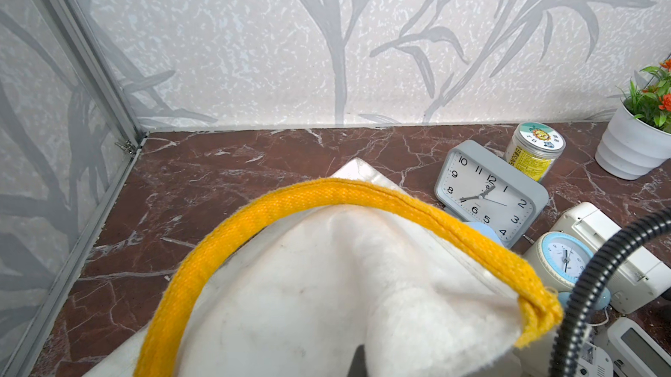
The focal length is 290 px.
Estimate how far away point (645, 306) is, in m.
0.409
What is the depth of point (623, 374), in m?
0.337
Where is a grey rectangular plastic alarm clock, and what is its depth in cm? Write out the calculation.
Location: (484, 190)
Endpoints: (443, 164), (532, 222)
Span in pixels = √((532 − 443)² + (222 − 164)²) = 106 px
True span ≈ 14.9 cm
Distance = focal length × true span / span in pixels = 290 × 14.9 / 106 = 40.8 cm
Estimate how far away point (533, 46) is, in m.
0.616
